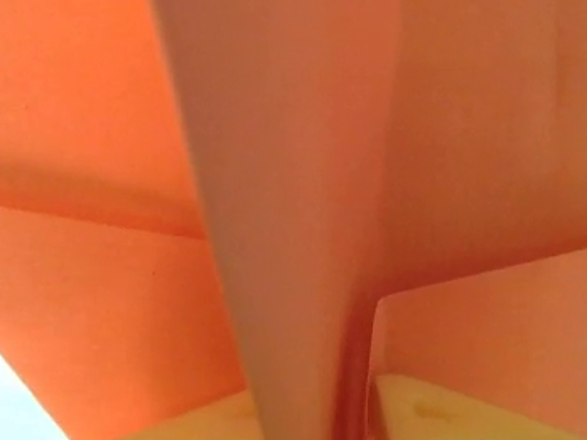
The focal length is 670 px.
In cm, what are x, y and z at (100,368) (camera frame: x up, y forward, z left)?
(-2.1, 10.1, 2.8)

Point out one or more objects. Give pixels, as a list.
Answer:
- plane (309, 81)

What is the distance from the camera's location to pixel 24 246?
0.309 feet

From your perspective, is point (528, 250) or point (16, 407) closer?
point (528, 250)

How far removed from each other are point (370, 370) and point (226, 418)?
0.020m

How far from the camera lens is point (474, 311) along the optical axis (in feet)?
0.294

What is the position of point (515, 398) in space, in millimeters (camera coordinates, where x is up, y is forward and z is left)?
(-25, 93, -31)

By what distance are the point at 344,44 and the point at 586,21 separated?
1.15 inches

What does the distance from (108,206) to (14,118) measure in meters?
0.017

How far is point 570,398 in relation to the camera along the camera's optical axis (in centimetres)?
9.3

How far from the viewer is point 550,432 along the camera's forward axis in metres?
0.072

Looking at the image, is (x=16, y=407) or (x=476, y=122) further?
(x=16, y=407)

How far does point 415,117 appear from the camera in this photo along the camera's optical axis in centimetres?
8.2

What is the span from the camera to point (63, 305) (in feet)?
0.319

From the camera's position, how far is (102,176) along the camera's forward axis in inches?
3.55

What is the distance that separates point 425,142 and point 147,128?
36 millimetres

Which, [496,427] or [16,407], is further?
[16,407]

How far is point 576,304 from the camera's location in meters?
0.088
